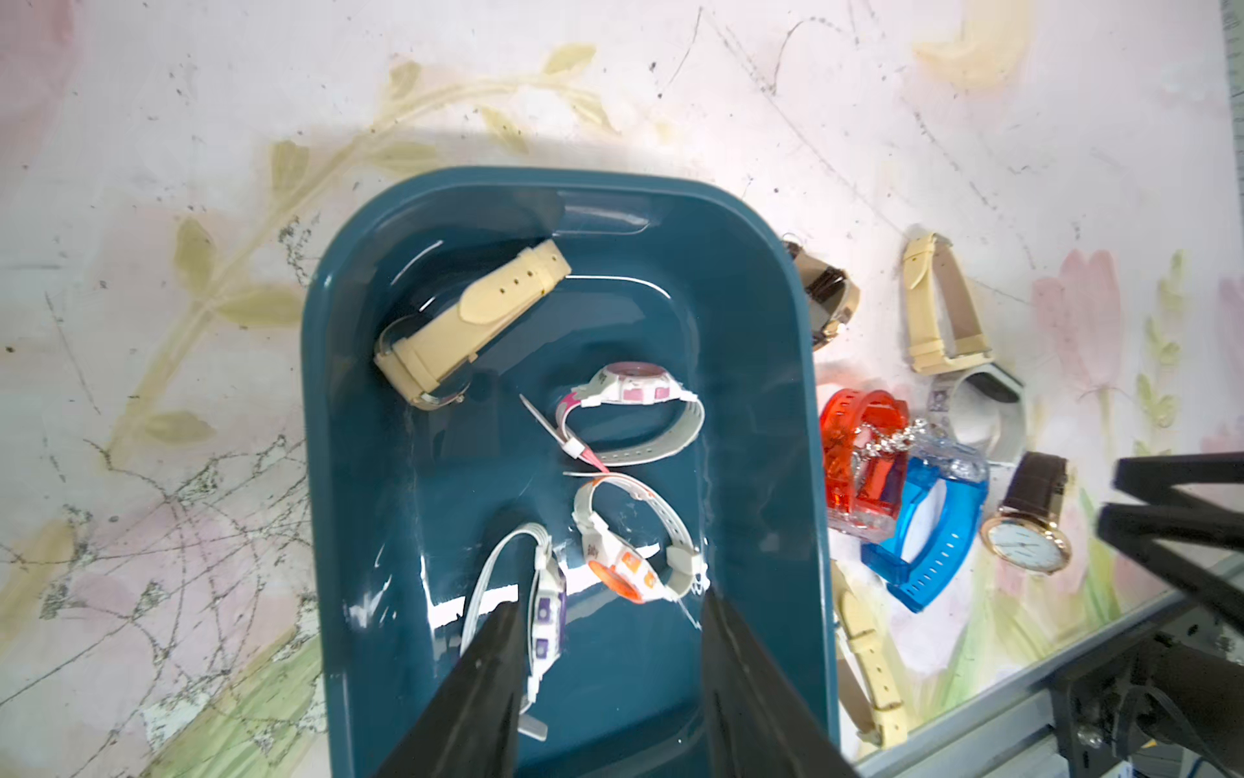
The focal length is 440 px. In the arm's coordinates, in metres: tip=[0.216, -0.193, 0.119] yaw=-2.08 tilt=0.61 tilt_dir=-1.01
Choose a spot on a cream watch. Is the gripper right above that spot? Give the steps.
Cream watch: at (930, 263)
Where the gripper would land: (540, 515)
Offset right in the picture ~ 0.221 m
Offset up in the picture ~ 0.120 m
Picture right, in the arm's axes = (cos(yaw), sin(yaw)) = (cos(-2.08), sin(-2.08)) = (-0.487, -0.873)
Picture up, in the arm's axes = (-sin(yaw), cos(yaw)) = (0.873, -0.487)
Move = offset right * picture right + offset up * picture up = 0.221 * (-0.487, -0.873) + 0.120 * (0.873, -0.487) = (-0.003, -0.251) m
Goal = tip + move = (0.216, -0.193) + (-0.003, -0.251) = (0.213, -0.444) m
Distance to move = sqrt((-0.003)**2 + (-0.251)**2) = 0.251 m
Lined up (within 0.02 m)? 0.251 >= 0.02, so no
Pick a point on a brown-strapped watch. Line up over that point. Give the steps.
Brown-strapped watch: at (1021, 533)
Where the gripper would land: (540, 515)
Offset right in the picture ~ 0.286 m
Offset up in the picture ~ -0.029 m
Picture right, in the arm's axes = (cos(yaw), sin(yaw)) = (cos(-2.08), sin(-2.08)) = (-0.487, -0.873)
Picture up, in the arm's axes = (-sin(yaw), cos(yaw)) = (0.873, -0.487)
Move = offset right * picture right + offset up * picture up = 0.286 * (-0.487, -0.873) + (-0.029) * (0.873, -0.487) = (-0.165, -0.236) m
Goal = tip + move = (0.216, -0.193) + (-0.165, -0.236) = (0.051, -0.429) m
Distance to move = sqrt((-0.165)**2 + (-0.236)**2) = 0.288 m
Lined up before moving (within 0.02 m)? 0.288 >= 0.02, so no
